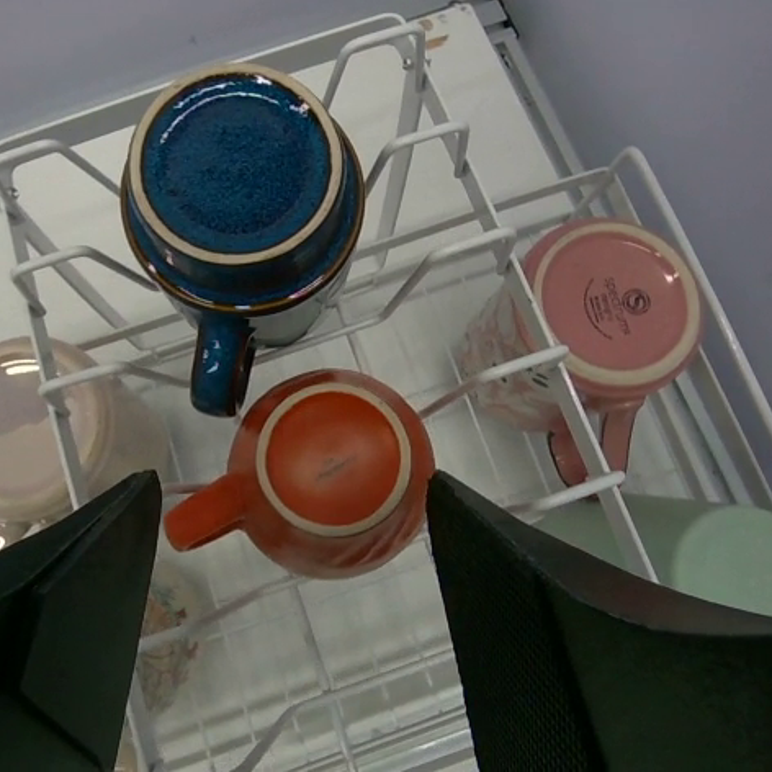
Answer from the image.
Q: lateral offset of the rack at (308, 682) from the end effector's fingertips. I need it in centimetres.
1.0 cm to the right.
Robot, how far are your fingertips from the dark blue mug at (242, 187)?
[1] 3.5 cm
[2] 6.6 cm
2
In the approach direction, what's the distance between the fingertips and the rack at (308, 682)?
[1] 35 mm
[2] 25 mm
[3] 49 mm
1
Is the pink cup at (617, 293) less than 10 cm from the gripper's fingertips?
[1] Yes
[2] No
2
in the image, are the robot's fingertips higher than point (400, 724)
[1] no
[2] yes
2
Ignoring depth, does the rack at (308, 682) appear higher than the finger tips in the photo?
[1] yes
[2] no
2
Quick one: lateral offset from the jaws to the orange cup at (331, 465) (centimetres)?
1.0 cm to the right.
